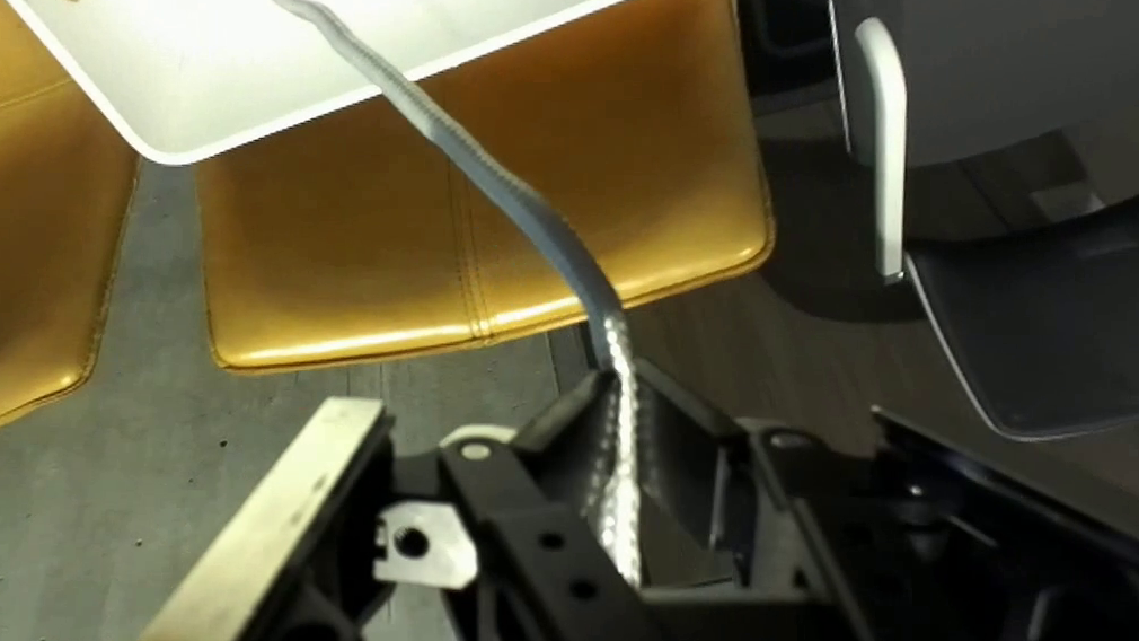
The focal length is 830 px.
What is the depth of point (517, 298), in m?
0.497
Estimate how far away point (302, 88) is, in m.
0.501
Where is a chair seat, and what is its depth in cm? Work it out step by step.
Position in the image: (1062, 301)
Opposite edges: (1056, 224), (1109, 425)
Size in pixels = √((1109 - 1056)² + (425 - 224)²) = 208 px
Physical size ≈ 27.2 cm
Distance = focal length · physical size / size in pixels = 830 · 27.2 / 208 = 108.5 cm
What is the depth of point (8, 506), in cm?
63.4
